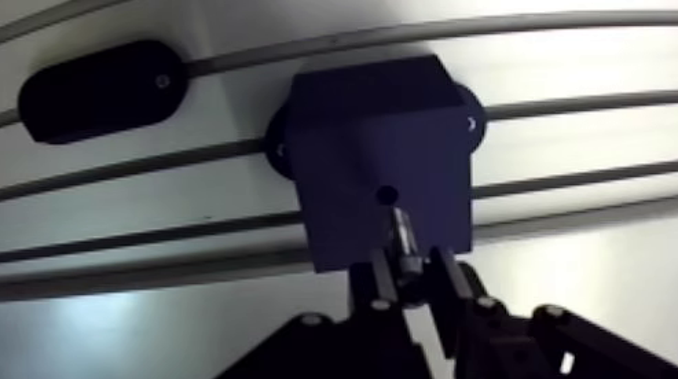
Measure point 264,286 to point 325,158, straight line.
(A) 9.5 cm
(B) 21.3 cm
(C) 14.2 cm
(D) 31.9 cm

(C) 14.2 cm

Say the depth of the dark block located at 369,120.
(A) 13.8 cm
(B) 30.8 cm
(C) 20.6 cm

(C) 20.6 cm

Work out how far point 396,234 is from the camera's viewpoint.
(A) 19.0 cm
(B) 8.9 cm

(A) 19.0 cm

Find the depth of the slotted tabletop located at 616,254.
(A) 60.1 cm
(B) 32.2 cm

(B) 32.2 cm

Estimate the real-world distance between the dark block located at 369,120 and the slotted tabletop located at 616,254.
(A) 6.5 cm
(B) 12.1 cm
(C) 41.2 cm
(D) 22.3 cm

(D) 22.3 cm

